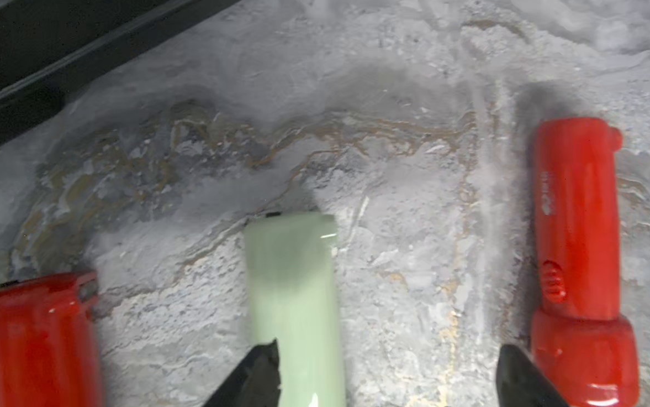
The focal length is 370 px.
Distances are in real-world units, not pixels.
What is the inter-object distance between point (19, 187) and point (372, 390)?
0.592ft

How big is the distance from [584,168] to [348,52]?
12.4 cm

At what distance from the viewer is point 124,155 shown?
18.4cm

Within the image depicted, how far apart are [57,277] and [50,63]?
0.08 metres

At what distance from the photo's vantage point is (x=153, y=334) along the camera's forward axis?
0.19 m

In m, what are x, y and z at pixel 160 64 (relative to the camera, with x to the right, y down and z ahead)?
(-0.074, -0.061, 0.181)

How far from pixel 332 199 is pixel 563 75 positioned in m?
0.14

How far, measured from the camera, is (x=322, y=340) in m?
0.16

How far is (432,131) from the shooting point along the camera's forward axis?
0.597ft

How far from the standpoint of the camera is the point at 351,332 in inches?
7.46

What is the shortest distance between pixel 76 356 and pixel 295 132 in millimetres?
117

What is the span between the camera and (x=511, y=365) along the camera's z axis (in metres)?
0.09

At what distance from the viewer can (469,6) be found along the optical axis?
0.580 feet

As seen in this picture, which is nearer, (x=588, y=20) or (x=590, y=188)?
(x=590, y=188)

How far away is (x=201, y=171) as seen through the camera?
0.18 m

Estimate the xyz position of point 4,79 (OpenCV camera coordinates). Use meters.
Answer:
(-0.102, -0.039, 0.136)

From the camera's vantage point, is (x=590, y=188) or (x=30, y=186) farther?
(x=30, y=186)

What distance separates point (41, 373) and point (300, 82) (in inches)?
5.64

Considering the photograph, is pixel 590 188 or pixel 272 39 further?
pixel 272 39

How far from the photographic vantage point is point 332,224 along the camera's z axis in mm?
160

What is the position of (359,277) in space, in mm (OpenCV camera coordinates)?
(19, 33, 188)
